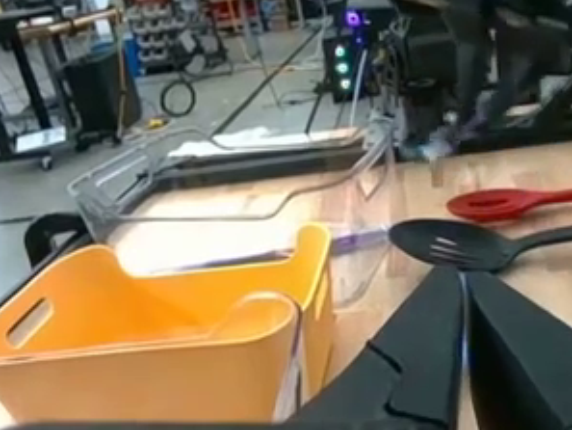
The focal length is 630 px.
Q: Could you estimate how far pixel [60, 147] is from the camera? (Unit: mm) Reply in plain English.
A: As far as I can tell, pixel [60, 147] is 3645 millimeters from the camera.
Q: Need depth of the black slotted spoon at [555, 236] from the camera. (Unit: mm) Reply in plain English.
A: The camera is separated from the black slotted spoon at [555, 236] by 466 millimeters.
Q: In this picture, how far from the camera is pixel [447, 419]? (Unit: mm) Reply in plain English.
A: The depth of pixel [447, 419] is 62 millimeters.
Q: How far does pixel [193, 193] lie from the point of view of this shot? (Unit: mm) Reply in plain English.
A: As far as I can tell, pixel [193, 193] is 714 millimeters from the camera.
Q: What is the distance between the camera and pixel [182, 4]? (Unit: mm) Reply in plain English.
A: Relative to the camera, pixel [182, 4] sits at a depth of 4396 millimeters.
